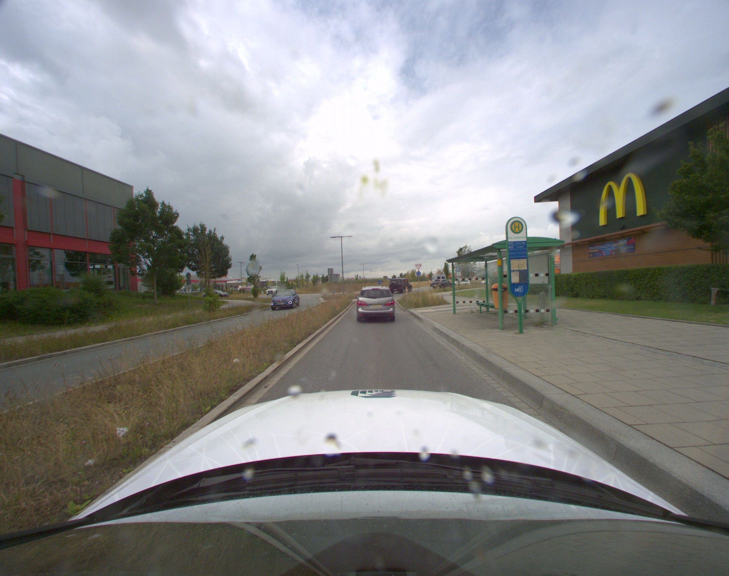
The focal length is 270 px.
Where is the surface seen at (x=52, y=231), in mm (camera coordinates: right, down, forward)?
(-24090, -4116, 20742)

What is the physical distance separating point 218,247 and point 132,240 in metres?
7.30

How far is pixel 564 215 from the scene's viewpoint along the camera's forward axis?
82.2 feet

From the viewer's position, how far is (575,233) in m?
23.6

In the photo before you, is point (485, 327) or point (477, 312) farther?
point (477, 312)

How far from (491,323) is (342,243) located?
80.6 feet

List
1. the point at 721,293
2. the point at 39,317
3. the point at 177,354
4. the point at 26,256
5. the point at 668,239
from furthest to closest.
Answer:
the point at 26,256 > the point at 668,239 > the point at 39,317 > the point at 721,293 > the point at 177,354

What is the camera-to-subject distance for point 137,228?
20238mm

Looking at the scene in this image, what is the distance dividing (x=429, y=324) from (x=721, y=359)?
22.6ft

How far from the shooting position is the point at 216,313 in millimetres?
16681

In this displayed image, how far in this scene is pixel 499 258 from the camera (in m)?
7.86

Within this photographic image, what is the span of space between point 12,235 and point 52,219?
2704mm

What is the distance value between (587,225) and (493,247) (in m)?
20.9

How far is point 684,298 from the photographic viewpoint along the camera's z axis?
33.3 feet

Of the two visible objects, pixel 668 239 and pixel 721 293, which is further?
pixel 668 239

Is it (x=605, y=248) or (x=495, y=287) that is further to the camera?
(x=605, y=248)

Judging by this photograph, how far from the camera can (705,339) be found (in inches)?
207

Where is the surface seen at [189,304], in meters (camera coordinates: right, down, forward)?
(-16.37, 1.60, 24.86)

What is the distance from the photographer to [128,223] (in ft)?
65.2

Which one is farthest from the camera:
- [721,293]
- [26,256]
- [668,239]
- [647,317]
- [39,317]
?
[26,256]

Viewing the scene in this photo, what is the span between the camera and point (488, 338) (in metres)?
6.64

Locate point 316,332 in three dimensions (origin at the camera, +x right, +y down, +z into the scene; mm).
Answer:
(-1729, 1464, 8824)

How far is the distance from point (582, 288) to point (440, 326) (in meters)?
11.0
